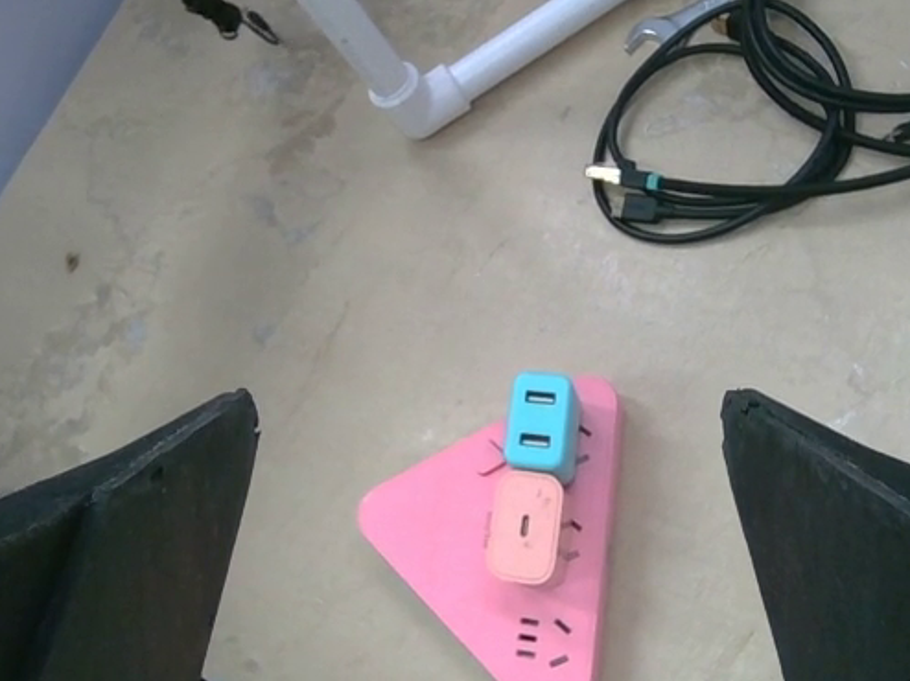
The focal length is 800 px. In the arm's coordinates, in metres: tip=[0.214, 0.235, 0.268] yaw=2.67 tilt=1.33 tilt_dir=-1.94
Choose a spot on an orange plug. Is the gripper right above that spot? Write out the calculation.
Orange plug: pixel (520, 521)
Spot straight below the gripper: (713, 567)
Error right in the image ≈ -0.062 m
Error up in the image ≈ 0.012 m
Image right, in the arm's axes = (cos(yaw), sin(yaw)) = (cos(2.67), sin(2.67)) = (-0.891, 0.454)
Image up, in the arm's axes = (-sin(yaw), cos(yaw)) = (-0.454, -0.891)
Move = error right × image right + error up × image up = -0.062 × (-0.891, 0.454) + 0.012 × (-0.454, -0.891) = (0.050, -0.039) m
Target = tip + move = (0.214, 0.235) + (0.050, -0.039) = (0.264, 0.196) m
Length of the move = √(0.050² + (-0.039)²) = 0.063 m
Lined up (within 0.02 m)? 0.063 ≥ 0.02, so no
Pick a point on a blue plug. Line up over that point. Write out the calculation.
Blue plug: pixel (544, 418)
Spot straight below the gripper: (713, 567)
Error right in the image ≈ -0.050 m
Error up in the image ≈ 0.051 m
Image right, in the arm's axes = (cos(yaw), sin(yaw)) = (cos(2.67), sin(2.67)) = (-0.891, 0.454)
Image up, in the arm's axes = (-sin(yaw), cos(yaw)) = (-0.454, -0.891)
Move = error right × image right + error up × image up = -0.050 × (-0.891, 0.454) + 0.051 × (-0.454, -0.891) = (0.021, -0.068) m
Target = tip + move = (0.214, 0.235) + (0.021, -0.068) = (0.235, 0.167) m
Length of the move = √(0.021² + (-0.068)²) = 0.071 m
Lined up to begin with (within 0.02 m)? 0.071 ≥ 0.02, so no
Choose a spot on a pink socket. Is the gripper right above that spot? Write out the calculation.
Pink socket: pixel (441, 525)
Spot straight below the gripper: (713, 567)
Error right in the image ≈ -0.112 m
Error up in the image ≈ 0.018 m
Image right, in the arm's axes = (cos(yaw), sin(yaw)) = (cos(2.67), sin(2.67)) = (-0.891, 0.454)
Image up, in the arm's axes = (-sin(yaw), cos(yaw)) = (-0.454, -0.891)
Move = error right × image right + error up × image up = -0.112 × (-0.891, 0.454) + 0.018 × (-0.454, -0.891) = (0.092, -0.067) m
Target = tip + move = (0.214, 0.235) + (0.092, -0.067) = (0.306, 0.168) m
Length of the move = √(0.092² + (-0.067)²) = 0.114 m
Lined up (within 0.02 m)? 0.114 ≥ 0.02, so no
